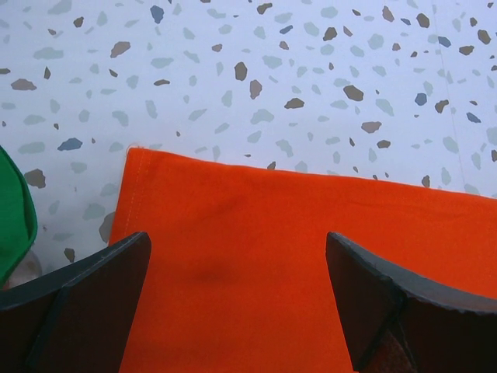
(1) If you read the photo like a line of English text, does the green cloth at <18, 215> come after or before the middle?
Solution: Before
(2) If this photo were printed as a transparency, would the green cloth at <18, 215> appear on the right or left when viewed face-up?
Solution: Left
